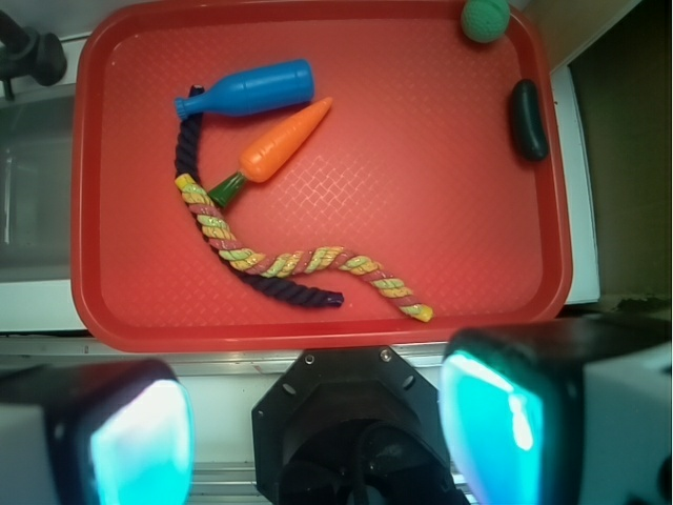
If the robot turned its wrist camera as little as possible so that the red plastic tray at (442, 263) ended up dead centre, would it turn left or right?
Right.
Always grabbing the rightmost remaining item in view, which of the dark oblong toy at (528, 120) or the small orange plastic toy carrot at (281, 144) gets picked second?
The small orange plastic toy carrot.
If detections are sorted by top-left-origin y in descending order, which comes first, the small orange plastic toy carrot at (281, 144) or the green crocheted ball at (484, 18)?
The small orange plastic toy carrot.
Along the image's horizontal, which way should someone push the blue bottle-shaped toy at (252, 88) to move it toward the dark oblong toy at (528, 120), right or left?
Right.
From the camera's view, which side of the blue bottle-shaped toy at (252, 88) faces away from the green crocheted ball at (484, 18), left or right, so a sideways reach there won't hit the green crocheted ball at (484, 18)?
Left.
